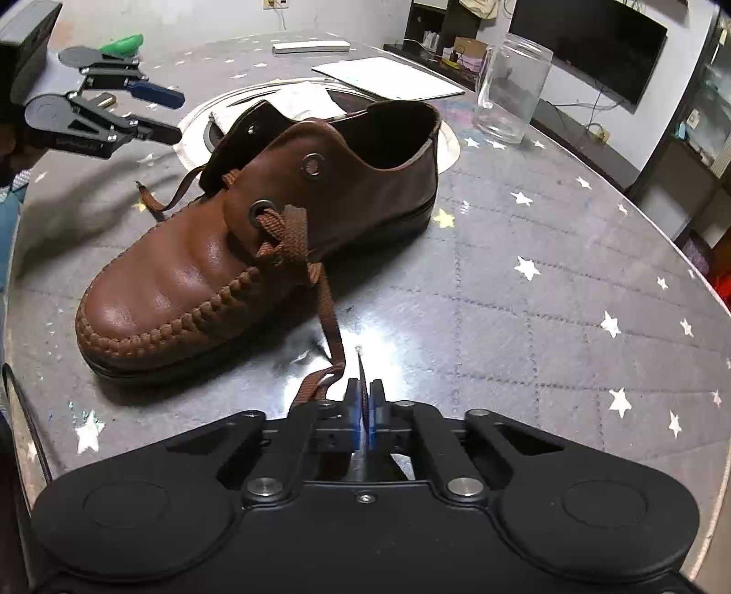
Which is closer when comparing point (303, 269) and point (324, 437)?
point (324, 437)

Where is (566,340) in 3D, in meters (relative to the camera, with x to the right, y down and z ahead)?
(0.142, 0.026, 0.210)

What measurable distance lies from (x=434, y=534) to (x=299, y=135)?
0.477 ft

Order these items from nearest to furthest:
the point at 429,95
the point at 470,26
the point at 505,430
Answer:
the point at 505,430
the point at 429,95
the point at 470,26

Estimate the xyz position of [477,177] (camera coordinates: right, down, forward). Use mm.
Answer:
(112, -126, 311)

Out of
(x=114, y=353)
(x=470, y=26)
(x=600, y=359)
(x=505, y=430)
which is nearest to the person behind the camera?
(x=505, y=430)

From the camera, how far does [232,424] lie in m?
0.081

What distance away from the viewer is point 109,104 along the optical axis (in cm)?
35.4

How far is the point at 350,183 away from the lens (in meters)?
0.154

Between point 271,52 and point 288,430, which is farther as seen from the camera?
point 271,52

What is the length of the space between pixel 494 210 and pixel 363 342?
0.597 ft

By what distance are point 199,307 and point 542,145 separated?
0.480 meters

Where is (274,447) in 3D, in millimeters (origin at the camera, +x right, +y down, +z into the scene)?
(-21, 33, 71)

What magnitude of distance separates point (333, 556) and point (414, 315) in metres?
0.172

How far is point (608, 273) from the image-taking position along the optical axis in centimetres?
26.2

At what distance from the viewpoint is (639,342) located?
8.63 inches

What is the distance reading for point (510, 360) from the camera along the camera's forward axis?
19.5 cm

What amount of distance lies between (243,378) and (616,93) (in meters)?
2.363

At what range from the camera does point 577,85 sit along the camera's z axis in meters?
1.522

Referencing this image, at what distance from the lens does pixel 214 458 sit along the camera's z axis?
0.201ft

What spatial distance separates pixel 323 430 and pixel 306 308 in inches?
4.36

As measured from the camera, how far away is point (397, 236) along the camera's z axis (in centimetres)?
23.5

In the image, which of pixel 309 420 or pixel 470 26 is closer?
pixel 309 420
